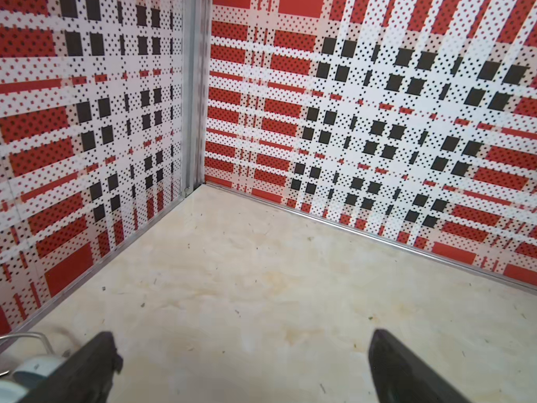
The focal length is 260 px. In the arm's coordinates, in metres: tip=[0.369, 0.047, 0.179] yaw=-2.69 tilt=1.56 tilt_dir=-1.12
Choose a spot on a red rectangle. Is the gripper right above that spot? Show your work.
Red rectangle: at (78, 261)
Going straight down, the gripper lands: below the picture
Error right in the picture ~ -0.199 m
Error up in the picture ~ 0.221 m
Picture right, in the arm's axes = (cos(yaw), sin(yaw)) = (cos(-2.69), sin(-2.69)) = (-0.900, -0.436)
Picture up, in the arm's axes = (-sin(yaw), cos(yaw)) = (0.436, -0.900)
Move = error right * picture right + error up * picture up = -0.199 * (-0.900, -0.436) + 0.221 * (0.436, -0.900) = (0.275, -0.112) m
New position = tip + move = (0.369, 0.047) + (0.275, -0.112) = (0.644, -0.065) m
Length of the move = sqrt(0.275**2 + (-0.112)**2) = 0.297 m
Lined up (within 0.02 m)? 0.297 >= 0.02, so no
